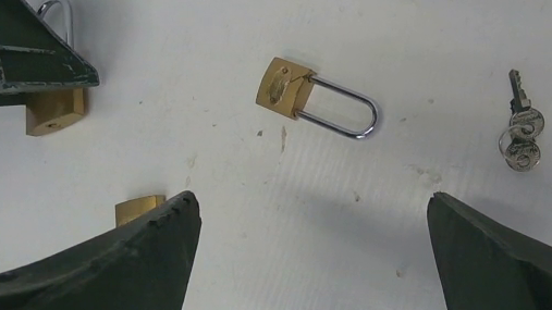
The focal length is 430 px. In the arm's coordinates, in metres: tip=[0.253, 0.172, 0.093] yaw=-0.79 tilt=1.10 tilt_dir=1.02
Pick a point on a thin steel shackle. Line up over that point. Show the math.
Thin steel shackle: at (358, 136)
Spot straight below the gripper: (378, 208)
Gap right in the picture: about -0.010 m
Gap up in the picture: about 0.038 m
Picture right, in the arm's axes = (cos(yaw), sin(yaw)) = (cos(-0.79), sin(-0.79)) = (0.704, -0.710)
Picture up, in the arm's axes = (-sin(yaw), cos(yaw)) = (0.710, 0.704)
Move = gap right * picture right + gap up * picture up = -0.010 * (0.704, -0.710) + 0.038 * (0.710, 0.704) = (0.020, 0.034) m
Goal = tip + move = (0.253, 0.172) + (0.020, 0.034) = (0.273, 0.206) m
Distance to move = sqrt(0.020^2 + 0.034^2) = 0.039 m
Lined up before moving (within 0.02 m)? 0.039 >= 0.02, so no
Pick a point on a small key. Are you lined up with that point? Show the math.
Small key: at (524, 153)
Spot straight below the gripper: (378, 208)
Gap right in the picture: about 0.069 m
Gap up in the picture: about 0.023 m
Picture right, in the arm's axes = (cos(yaw), sin(yaw)) = (cos(-0.79), sin(-0.79)) = (0.704, -0.710)
Picture up, in the arm's axes = (-sin(yaw), cos(yaw)) = (0.710, 0.704)
Move = gap right * picture right + gap up * picture up = 0.069 * (0.704, -0.710) + 0.023 * (0.710, 0.704) = (0.065, -0.033) m
Goal = tip + move = (0.253, 0.172) + (0.065, -0.033) = (0.318, 0.139) m
Distance to move = sqrt(0.065^2 + (-0.033)^2) = 0.073 m
Lined up (within 0.02 m)? 0.073 >= 0.02, so no
